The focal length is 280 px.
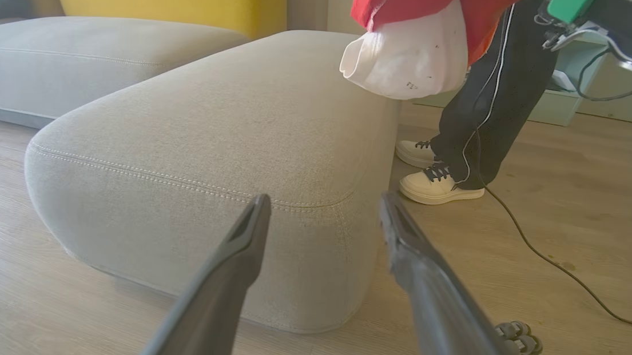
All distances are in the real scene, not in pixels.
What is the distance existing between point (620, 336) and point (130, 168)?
0.98 m

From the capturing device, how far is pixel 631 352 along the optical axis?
0.51 m

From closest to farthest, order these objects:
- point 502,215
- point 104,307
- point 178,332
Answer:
point 178,332
point 104,307
point 502,215

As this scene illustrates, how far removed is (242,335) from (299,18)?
150.4 centimetres

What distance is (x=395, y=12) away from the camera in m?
0.23

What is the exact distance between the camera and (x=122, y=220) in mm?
408

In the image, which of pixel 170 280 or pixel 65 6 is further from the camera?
pixel 65 6

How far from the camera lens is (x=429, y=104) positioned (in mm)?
1493

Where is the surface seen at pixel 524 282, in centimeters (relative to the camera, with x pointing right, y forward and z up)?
(50.7, 65.3, -25.7)

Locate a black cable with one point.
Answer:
(568, 273)

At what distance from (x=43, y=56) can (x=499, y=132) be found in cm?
133.5

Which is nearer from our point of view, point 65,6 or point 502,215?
point 502,215

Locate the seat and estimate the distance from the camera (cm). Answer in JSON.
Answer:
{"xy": [197, 136], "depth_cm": 40.4}

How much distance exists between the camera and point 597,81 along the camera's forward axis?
1.38m

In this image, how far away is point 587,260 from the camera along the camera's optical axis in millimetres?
703

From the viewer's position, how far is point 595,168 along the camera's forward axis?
107.3 cm

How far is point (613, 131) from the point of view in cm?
137.2

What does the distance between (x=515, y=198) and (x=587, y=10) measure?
915 millimetres

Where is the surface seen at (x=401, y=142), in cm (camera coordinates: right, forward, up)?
(33.0, 107.8, 13.6)
